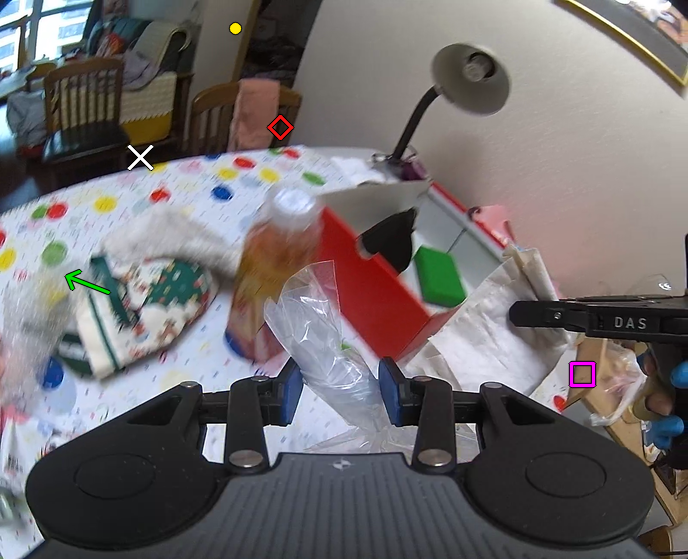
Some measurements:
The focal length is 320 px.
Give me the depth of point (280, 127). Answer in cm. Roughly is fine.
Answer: 108
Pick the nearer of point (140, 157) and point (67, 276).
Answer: point (67, 276)
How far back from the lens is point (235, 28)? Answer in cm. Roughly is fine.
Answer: 139
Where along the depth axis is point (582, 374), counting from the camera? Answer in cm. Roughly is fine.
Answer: 45
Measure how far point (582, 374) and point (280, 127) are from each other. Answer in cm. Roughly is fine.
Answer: 118
